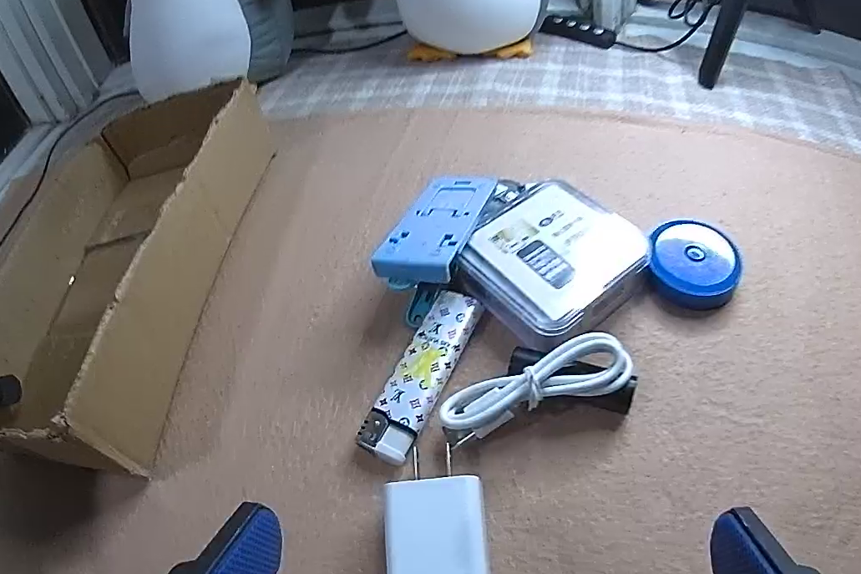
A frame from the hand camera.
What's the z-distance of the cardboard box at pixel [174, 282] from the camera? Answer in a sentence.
The distance from the camera to the cardboard box at pixel [174, 282] is 22.6 centimeters.
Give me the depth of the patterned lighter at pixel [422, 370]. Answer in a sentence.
The camera sees the patterned lighter at pixel [422, 370] at a depth of 21.5 centimeters.
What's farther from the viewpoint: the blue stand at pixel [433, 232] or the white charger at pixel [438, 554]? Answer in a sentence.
Of the blue stand at pixel [433, 232] and the white charger at pixel [438, 554], the one farther from the camera is the blue stand.
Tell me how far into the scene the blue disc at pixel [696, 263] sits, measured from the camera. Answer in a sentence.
The distance from the camera to the blue disc at pixel [696, 263] is 22.8 centimeters.
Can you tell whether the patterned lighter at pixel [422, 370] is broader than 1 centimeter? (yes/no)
yes
